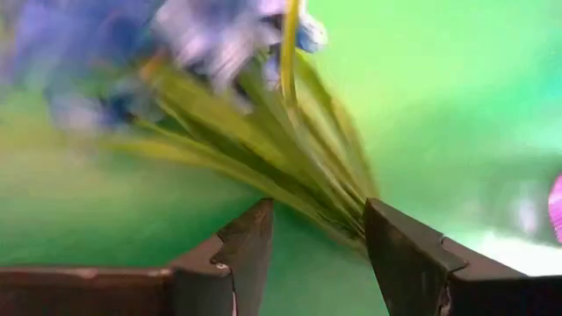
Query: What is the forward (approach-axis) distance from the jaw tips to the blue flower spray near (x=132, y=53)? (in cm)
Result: about 1.1 centimeters
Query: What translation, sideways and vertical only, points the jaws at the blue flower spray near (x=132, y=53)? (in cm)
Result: 6.4 centimeters left; 5.7 centimeters up
